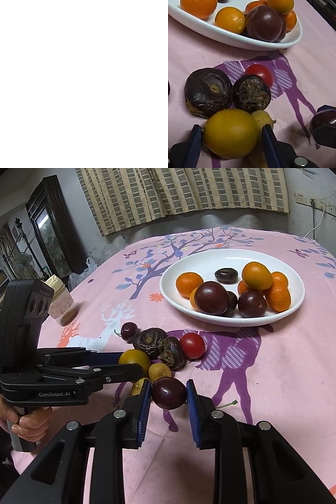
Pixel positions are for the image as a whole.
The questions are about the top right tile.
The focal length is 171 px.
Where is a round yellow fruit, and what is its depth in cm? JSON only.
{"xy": [231, 137], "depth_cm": 10.9}
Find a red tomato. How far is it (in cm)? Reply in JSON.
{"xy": [260, 73], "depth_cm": 16.4}
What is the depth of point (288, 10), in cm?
21.1
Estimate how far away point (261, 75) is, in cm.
16.2
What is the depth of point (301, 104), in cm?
20.1
